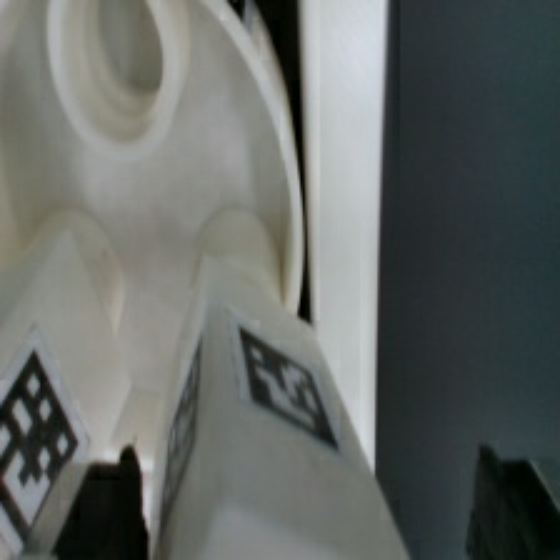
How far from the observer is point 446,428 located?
18.5 centimetres

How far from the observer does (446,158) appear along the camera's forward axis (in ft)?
0.482

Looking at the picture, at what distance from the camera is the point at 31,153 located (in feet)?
0.425

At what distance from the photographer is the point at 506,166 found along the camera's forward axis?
0.149m

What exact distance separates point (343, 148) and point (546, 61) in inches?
3.21

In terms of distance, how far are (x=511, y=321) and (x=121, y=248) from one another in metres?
0.158

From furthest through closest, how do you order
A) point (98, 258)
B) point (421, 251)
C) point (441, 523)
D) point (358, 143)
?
point (441, 523) → point (421, 251) → point (98, 258) → point (358, 143)

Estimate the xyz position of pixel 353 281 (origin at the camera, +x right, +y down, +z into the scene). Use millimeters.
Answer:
(22, 1, 126)

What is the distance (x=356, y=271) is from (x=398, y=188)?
36mm

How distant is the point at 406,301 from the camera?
0.539ft

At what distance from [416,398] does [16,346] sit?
0.498ft

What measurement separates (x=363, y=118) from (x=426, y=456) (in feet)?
0.386

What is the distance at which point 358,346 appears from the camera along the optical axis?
13.4cm

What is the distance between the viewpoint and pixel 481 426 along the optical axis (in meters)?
0.186

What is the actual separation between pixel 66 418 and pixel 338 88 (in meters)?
0.091

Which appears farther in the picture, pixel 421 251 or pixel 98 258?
pixel 421 251

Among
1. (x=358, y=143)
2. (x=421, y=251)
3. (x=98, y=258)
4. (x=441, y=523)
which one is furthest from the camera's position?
(x=441, y=523)

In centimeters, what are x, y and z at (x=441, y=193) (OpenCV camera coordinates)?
(6.0, -1.7, 15.1)

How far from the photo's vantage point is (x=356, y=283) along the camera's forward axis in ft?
0.414

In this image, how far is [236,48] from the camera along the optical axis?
12.0 cm

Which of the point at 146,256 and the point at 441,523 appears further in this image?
the point at 441,523

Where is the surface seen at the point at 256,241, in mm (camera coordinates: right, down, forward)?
(-9, -7, 133)

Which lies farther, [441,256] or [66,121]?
[441,256]
